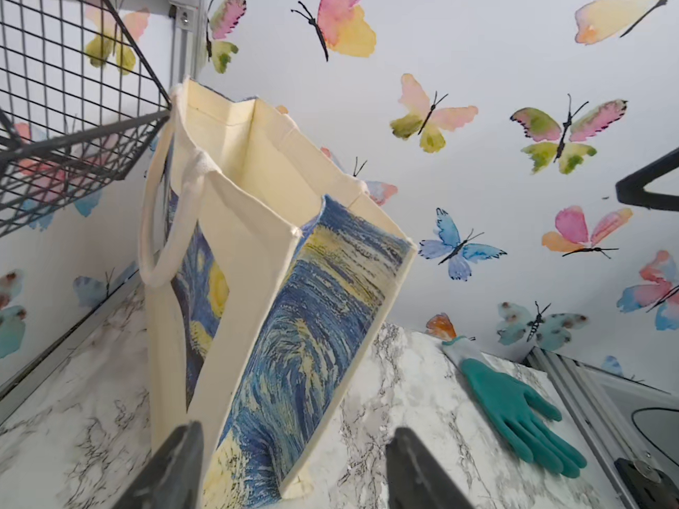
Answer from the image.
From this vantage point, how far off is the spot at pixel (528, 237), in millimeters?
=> 630 mm
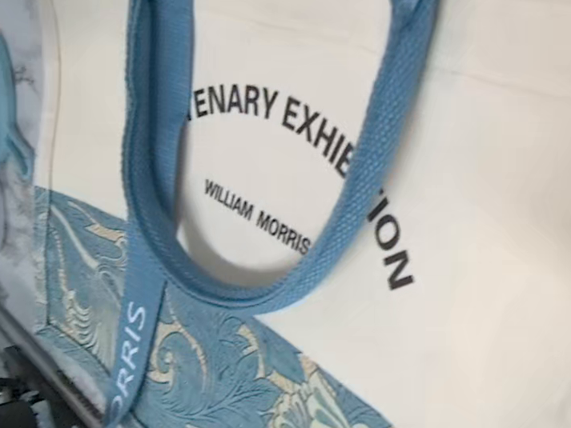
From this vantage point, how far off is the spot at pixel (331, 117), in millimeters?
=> 201 mm
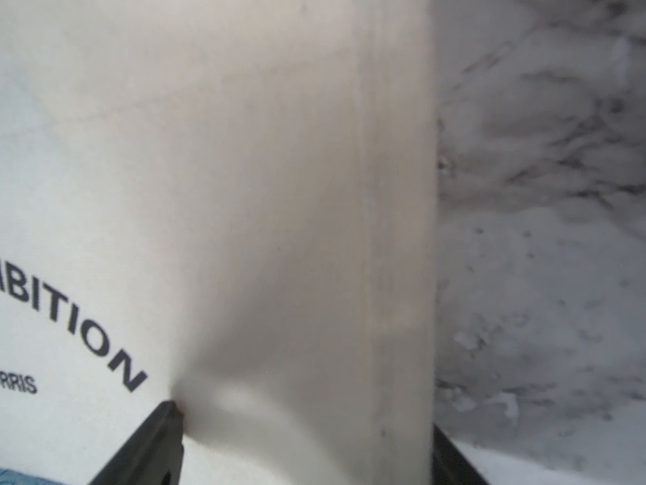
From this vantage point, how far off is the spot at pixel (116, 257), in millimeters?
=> 80 mm
